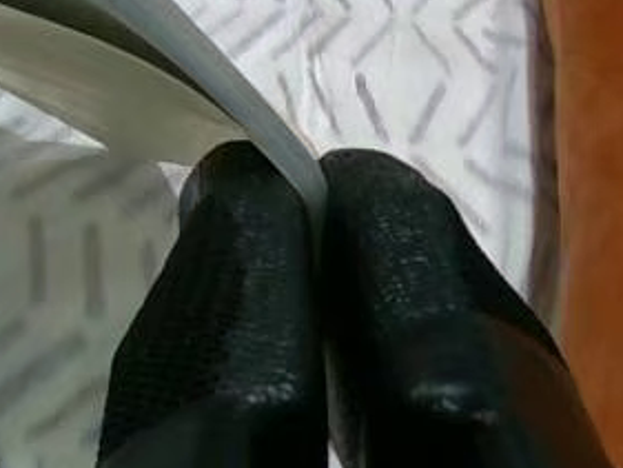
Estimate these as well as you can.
Distance from the surface at column 497, row 80 to the surface at column 200, row 83? Use cm. Leave out the unit. 23.9
Tell me how far into the scene the surface at column 200, row 83 sits, measured from the camera. Use cm. Leave out the unit. 9.4
the surface at column 422, row 143 or the surface at column 271, row 154 nearer to camera surface at column 271, row 154
What's the depth of the surface at column 380, row 16 in this frame? Use cm. Leave out the unit. 33.5
So is the surface at column 87, row 169 further from the camera than 15 centimeters, would you say? Write 1 for yes and 0 for no. 1
Quick one: depth of the surface at column 497, row 80? Use cm. Leave out the unit. 31.7
